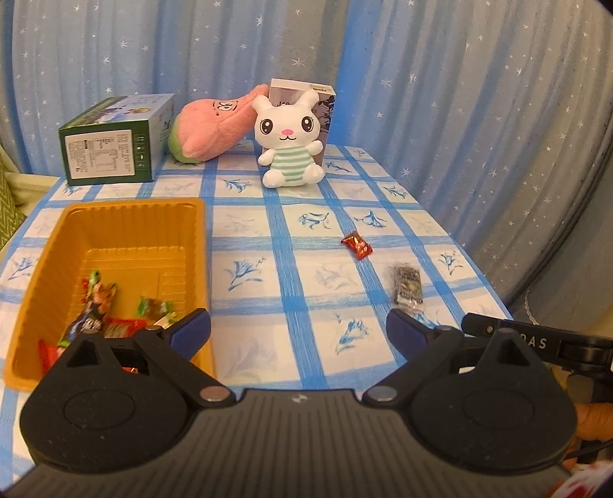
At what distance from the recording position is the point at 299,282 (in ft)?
1.24

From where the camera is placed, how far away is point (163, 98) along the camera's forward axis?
565mm

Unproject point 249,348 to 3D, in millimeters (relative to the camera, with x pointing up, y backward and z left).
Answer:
(-114, -291, 53)

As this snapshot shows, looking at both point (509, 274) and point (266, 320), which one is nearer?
point (266, 320)

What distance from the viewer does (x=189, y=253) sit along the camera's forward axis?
1.128 ft

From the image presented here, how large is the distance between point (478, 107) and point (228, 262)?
32.09 inches

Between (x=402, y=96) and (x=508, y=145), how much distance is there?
455 mm

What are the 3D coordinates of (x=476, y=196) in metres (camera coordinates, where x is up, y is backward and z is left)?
(0.172, -0.913, -0.667)

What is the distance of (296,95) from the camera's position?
51.5 cm

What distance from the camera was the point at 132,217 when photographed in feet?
1.12

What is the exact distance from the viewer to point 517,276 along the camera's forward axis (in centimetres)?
104.2

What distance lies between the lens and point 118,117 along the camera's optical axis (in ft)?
1.38

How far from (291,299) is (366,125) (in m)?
0.64

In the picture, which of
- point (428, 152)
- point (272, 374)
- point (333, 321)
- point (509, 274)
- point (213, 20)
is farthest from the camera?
point (509, 274)

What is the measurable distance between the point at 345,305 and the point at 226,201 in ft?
0.89

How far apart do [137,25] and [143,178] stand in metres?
0.52

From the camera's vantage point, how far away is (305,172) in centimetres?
52.6

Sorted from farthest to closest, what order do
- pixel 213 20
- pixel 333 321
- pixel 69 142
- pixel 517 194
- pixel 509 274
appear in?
1. pixel 509 274
2. pixel 517 194
3. pixel 213 20
4. pixel 69 142
5. pixel 333 321

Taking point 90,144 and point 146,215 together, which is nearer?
point 146,215

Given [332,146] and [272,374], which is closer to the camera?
[272,374]

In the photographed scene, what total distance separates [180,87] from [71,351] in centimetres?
85.9

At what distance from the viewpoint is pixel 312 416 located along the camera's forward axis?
0.05 meters

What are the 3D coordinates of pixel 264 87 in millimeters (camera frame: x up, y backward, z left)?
(313, -519, 70)
